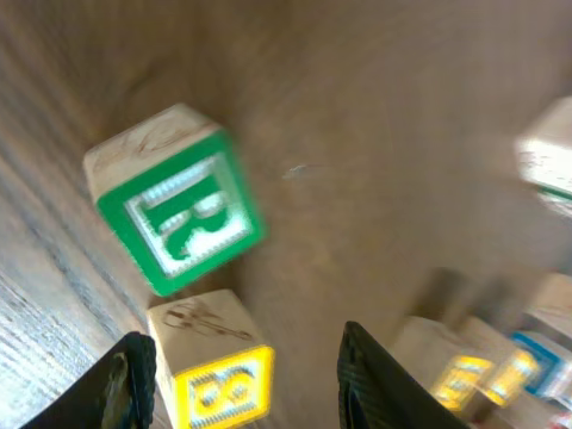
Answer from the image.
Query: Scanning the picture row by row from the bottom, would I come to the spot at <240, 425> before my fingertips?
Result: yes
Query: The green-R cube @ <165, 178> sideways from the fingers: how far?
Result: 1.3 centimetres left
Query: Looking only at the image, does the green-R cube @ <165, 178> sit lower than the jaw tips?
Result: no
